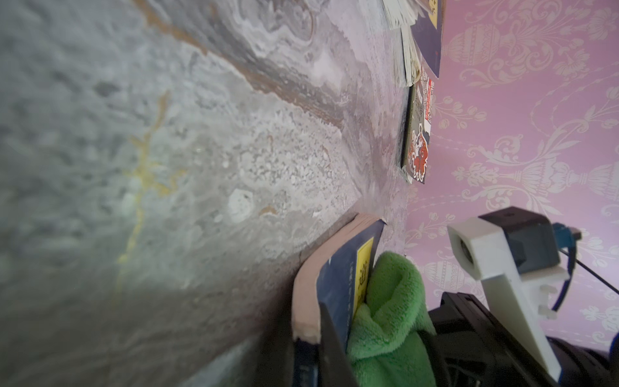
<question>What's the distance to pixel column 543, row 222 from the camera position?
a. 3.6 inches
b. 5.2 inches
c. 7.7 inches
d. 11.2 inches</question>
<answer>b</answer>
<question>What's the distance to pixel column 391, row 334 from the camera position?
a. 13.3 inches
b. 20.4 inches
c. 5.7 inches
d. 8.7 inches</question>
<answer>c</answer>
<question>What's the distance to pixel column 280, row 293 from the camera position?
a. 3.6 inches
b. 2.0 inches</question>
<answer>a</answer>
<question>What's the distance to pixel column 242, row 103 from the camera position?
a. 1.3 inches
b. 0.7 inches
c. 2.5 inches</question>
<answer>c</answer>
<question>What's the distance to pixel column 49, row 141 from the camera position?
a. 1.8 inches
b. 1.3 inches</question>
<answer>b</answer>
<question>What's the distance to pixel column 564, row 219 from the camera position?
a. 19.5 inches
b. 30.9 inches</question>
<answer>a</answer>
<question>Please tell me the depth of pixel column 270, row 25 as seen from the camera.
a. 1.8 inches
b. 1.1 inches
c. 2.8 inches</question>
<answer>c</answer>
